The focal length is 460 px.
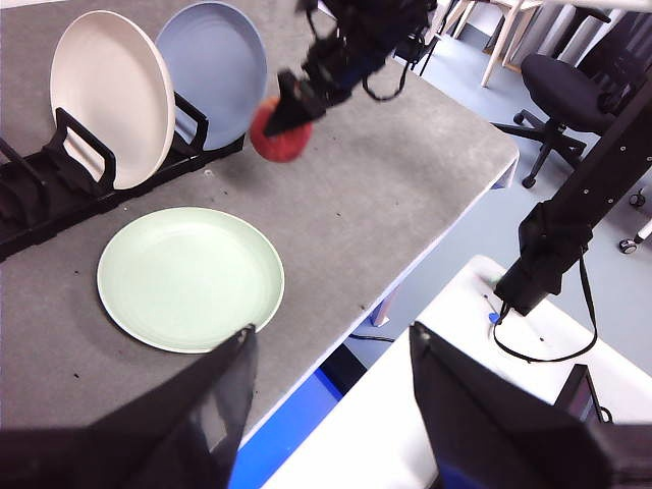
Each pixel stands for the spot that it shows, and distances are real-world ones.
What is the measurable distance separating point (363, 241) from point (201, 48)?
349 mm

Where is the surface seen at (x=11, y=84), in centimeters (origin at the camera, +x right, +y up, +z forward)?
(-46.1, 23.1, 66.2)

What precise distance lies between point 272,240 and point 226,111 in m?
0.19

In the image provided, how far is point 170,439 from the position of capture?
0.255 ft

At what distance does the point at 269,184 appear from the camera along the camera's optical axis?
677 millimetres

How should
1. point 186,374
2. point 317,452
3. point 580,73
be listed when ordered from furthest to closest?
point 580,73
point 317,452
point 186,374

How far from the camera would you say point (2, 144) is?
1.628 ft

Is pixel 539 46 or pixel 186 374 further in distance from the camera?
pixel 539 46

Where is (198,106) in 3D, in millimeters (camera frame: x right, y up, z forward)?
(-188, 192, 644)

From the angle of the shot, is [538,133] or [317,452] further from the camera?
[538,133]

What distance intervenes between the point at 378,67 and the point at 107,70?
12.69 inches

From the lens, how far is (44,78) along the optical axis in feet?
2.25

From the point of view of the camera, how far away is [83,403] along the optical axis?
0.43 meters

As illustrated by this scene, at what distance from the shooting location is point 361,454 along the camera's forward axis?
1.573ft

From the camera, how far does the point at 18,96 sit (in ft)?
2.14

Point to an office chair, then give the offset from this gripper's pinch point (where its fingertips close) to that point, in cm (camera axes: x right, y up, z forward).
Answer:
(569,93), offset (104.2, 69.6, 191.7)

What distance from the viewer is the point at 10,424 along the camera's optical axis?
1.316ft

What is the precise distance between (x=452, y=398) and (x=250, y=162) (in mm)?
635
